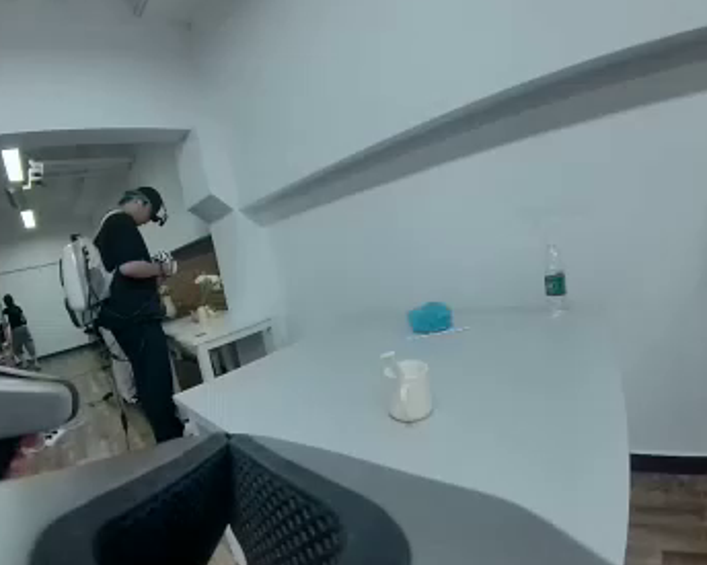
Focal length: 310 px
the cup at x=407, y=393 distance to camera: 0.6 meters
more distant of pixel x=410, y=395 / pixel x=225, y=325: Pixel x=225, y=325
pixel x=362, y=132 camera distance: 1.3 meters
pixel x=430, y=272 depth (from camera): 1.4 meters
pixel x=338, y=21 distance to camera: 1.2 meters
distance camera to pixel x=387, y=146: 1.4 meters
